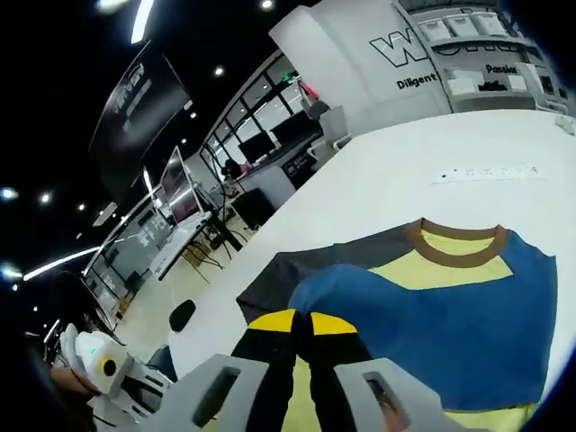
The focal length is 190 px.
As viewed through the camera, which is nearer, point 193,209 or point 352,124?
point 193,209

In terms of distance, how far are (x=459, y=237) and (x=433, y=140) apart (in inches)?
16.34

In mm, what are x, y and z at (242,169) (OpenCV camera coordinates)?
(-994, -975, 3135)

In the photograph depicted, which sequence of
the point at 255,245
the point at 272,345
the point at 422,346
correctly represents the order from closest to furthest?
the point at 272,345, the point at 422,346, the point at 255,245

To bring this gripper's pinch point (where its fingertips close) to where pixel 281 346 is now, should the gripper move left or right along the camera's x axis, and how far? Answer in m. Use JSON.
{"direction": "left", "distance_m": 0.019}

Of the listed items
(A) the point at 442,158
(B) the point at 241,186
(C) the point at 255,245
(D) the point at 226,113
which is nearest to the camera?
(A) the point at 442,158

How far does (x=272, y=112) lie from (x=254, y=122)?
65.8 cm

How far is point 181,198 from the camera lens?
1.899 feet

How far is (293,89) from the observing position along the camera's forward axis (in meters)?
2.939

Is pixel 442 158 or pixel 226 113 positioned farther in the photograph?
pixel 226 113

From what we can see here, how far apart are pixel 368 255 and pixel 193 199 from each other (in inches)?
19.99

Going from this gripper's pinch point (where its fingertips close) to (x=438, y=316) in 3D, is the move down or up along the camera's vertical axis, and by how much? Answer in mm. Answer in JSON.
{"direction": "down", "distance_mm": 32}

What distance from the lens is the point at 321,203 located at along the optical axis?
0.479m

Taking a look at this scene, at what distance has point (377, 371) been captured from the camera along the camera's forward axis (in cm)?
4.9

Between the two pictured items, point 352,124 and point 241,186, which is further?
point 241,186

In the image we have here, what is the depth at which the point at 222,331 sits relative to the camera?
27.9 cm

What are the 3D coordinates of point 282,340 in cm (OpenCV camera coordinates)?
(-0.8, 5.4, 7.7)

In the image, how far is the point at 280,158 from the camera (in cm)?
204.7

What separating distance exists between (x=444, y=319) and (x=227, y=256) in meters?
3.054

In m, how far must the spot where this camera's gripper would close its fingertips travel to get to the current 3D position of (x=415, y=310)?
0.108

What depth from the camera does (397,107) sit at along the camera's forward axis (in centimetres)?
75.5

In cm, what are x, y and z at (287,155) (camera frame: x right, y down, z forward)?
(-13.5, -80.9, 209.3)

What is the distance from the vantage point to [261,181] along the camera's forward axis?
7.839ft

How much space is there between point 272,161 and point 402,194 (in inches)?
80.02

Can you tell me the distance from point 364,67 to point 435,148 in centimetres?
224.6

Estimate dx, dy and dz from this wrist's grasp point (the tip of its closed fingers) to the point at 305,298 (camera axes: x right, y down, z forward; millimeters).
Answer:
(-7, -5, -3)

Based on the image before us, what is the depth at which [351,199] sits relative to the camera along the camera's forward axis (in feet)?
1.356
